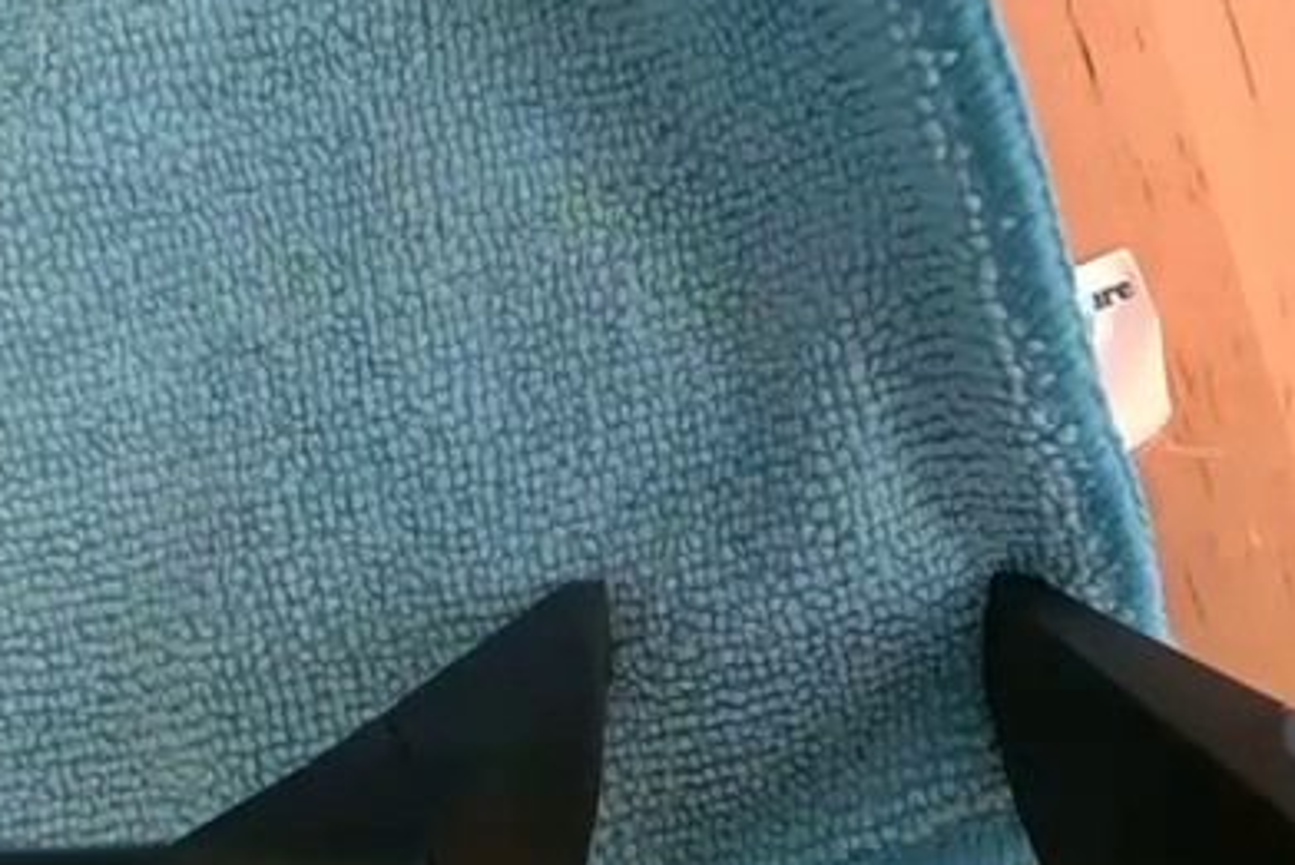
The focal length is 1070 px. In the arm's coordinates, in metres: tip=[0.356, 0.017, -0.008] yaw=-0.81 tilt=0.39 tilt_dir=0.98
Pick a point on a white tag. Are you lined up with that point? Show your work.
White tag: at (1124, 339)
Going straight down, the gripper lands at: (810, 621)
Gap right in the picture ~ 0.030 m
Gap up in the picture ~ 0.029 m
Picture right, in the arm's axes = (cos(yaw), sin(yaw)) = (cos(-0.81), sin(-0.81)) = (0.689, -0.724)
Picture up, in the arm's axes = (-sin(yaw), cos(yaw)) = (0.724, 0.689)
Move = gap right * picture right + gap up * picture up = 0.030 * (0.689, -0.724) + 0.029 * (0.724, 0.689) = (0.042, -0.002) m
New position = tip + move = (0.356, 0.017) + (0.042, -0.002) = (0.398, 0.015) m
Length of the move = sqrt(0.042**2 + (-0.002)**2) = 0.042 m
Lined up (within 0.02 m)? 0.042 >= 0.02, so no
